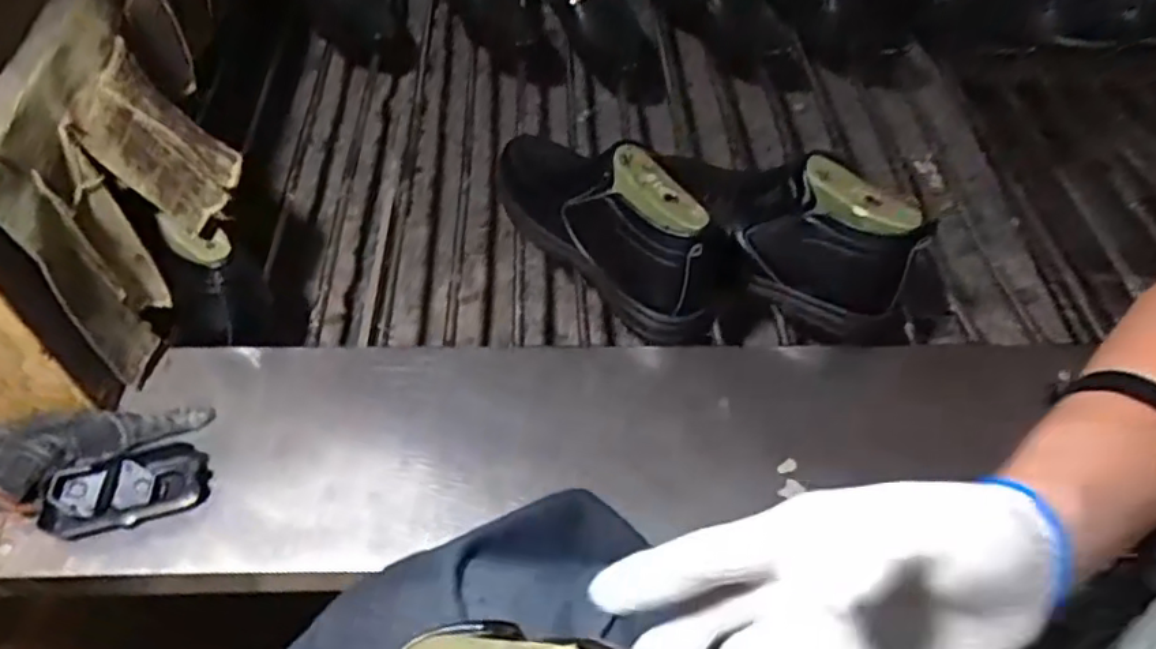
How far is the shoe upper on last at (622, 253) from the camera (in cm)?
78.8
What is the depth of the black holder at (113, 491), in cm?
61.4
